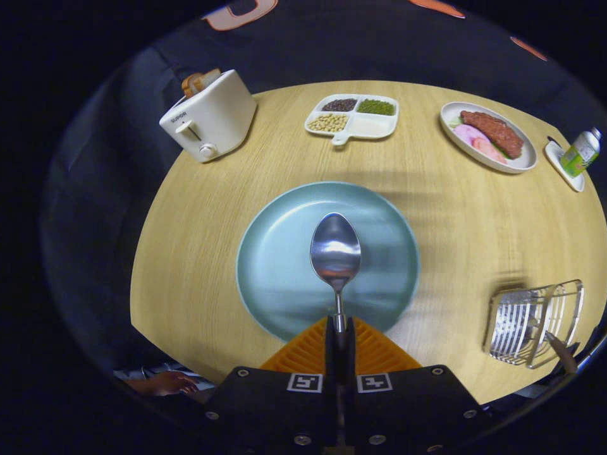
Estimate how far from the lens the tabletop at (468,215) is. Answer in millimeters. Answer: Approximately 210 millimeters.
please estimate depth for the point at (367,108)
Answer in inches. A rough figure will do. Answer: 13 inches, roughly.
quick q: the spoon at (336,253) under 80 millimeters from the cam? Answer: No.
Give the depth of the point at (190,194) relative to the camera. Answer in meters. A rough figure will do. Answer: Around 0.39 meters.
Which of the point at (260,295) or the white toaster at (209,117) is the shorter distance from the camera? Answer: That would be the point at (260,295).
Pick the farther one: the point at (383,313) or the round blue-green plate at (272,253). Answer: The round blue-green plate at (272,253) is more distant.
